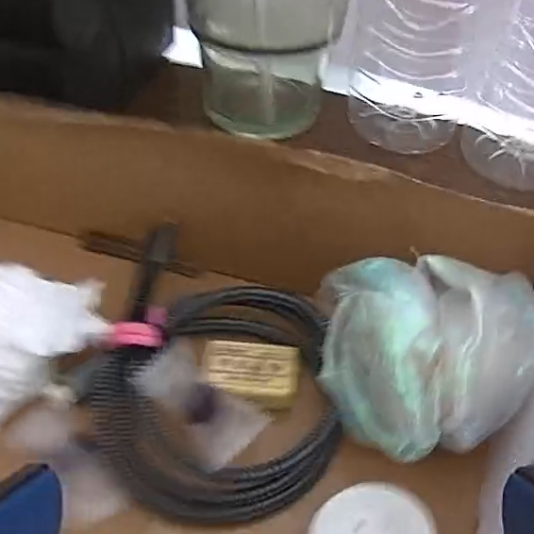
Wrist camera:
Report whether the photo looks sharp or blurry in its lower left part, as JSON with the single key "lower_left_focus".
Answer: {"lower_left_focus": "blurry"}
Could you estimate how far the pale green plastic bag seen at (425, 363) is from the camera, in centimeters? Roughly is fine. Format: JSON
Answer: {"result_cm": 21}
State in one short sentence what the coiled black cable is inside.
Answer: The coiled black cable is inside a cardboard box.
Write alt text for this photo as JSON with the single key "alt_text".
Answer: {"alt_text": "An open cardboard box holding a coiled black cable with a pink tie, a small yellow block and a shiny pale green bundle, with clear glasses standing behind it."}
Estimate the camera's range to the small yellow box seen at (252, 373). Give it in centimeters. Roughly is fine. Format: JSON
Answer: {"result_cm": 25}
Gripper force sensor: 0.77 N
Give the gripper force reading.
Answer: 0.77 N
